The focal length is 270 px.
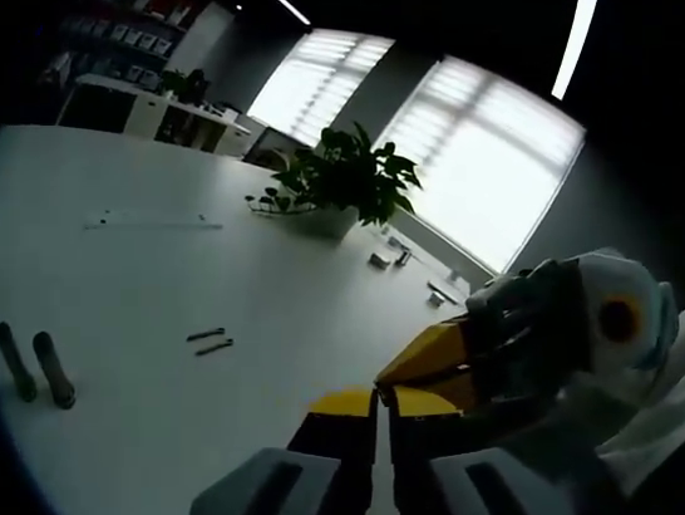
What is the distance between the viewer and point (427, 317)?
28.02 inches

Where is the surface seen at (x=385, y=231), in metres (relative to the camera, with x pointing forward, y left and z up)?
(1.490, -0.244, 0.147)

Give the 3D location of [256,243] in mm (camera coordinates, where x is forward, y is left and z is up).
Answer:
(538, 181, 31)

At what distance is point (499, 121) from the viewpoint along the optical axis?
6.599 ft

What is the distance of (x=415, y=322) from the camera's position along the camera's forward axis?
63.3cm

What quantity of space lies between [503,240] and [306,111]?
2875mm

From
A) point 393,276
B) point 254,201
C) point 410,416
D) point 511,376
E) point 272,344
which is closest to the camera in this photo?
point 410,416

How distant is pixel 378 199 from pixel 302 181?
232mm

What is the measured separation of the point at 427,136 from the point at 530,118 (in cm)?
109.9

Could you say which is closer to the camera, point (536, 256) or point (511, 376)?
point (511, 376)

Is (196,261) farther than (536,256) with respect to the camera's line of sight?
No

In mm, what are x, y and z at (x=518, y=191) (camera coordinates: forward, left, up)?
(1983, -1580, 633)

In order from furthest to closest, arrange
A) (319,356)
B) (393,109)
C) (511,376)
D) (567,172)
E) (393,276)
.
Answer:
(393,109) > (567,172) > (393,276) > (319,356) > (511,376)

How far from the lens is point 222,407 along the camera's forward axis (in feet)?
0.660

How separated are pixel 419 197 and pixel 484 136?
91.7 centimetres

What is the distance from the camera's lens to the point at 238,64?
3.903m

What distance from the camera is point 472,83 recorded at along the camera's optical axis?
2.102 meters

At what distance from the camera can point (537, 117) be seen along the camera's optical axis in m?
1.815

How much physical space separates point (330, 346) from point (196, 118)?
12.972ft

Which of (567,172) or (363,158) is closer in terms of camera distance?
(363,158)

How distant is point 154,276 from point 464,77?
10.090ft

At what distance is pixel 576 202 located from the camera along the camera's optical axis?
1677 millimetres

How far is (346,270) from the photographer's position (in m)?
0.691
